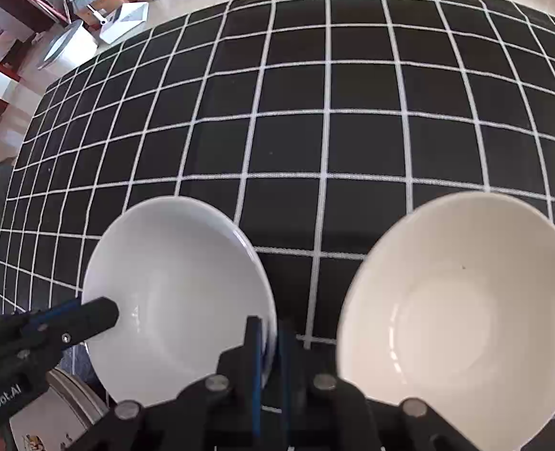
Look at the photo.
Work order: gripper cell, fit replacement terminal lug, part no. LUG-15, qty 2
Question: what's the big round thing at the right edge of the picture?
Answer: An off-white bowl

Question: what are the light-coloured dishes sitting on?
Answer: A black surface with white grid lines

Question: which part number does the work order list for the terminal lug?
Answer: The work order lists part number LUG-15.

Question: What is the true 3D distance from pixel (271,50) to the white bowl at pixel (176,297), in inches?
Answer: approx 7.8 inches

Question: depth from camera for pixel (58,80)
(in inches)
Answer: It's about 13.3 inches away.

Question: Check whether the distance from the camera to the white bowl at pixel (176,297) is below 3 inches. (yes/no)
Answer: No.

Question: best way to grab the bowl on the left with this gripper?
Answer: Pinch it gently by the rim

